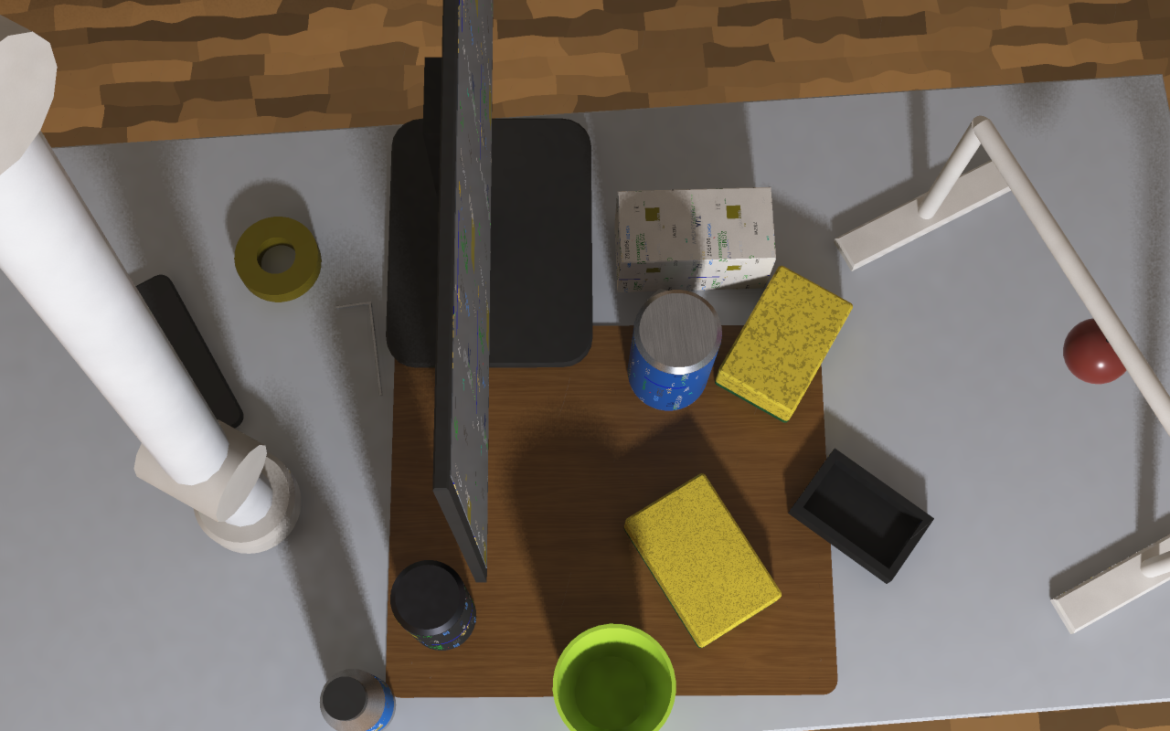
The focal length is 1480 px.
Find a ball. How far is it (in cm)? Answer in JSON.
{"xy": [1091, 354], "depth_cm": 105.7}
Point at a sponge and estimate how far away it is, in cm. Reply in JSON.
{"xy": [701, 560], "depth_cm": 114.3}
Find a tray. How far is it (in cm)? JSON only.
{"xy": [861, 516], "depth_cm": 118.3}
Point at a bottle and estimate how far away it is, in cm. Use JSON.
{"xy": [357, 702], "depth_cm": 102.6}
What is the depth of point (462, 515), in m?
0.84
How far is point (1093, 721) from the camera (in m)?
2.00
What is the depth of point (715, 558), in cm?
114.3
